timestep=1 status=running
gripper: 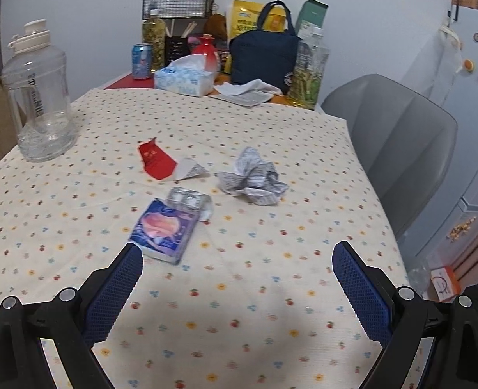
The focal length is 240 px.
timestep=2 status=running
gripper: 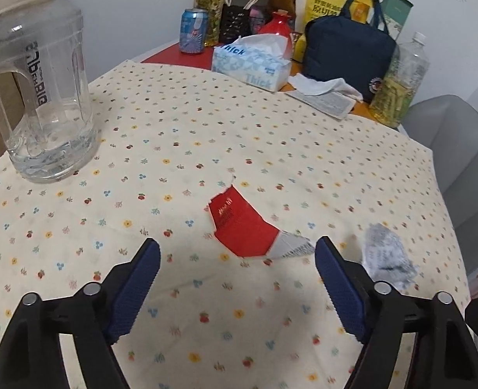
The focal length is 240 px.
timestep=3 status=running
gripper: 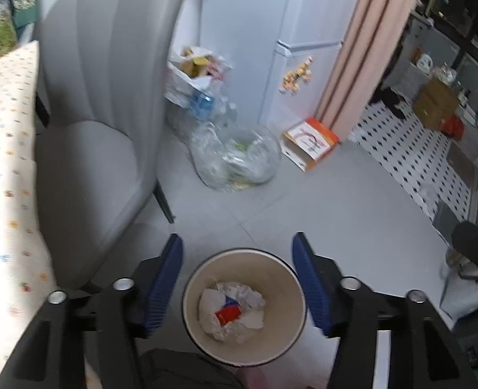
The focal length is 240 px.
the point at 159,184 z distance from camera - 69.3 centimeters
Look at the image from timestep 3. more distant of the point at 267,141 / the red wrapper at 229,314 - the point at 267,141
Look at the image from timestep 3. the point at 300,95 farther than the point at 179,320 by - 25.1 centimeters
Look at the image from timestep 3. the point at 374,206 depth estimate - 111.5 centimeters
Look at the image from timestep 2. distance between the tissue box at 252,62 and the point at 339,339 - 41.9 centimeters
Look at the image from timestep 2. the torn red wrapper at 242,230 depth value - 20.6 centimeters
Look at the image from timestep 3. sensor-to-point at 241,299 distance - 62.5 centimeters
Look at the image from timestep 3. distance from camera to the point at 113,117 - 55.7 centimeters
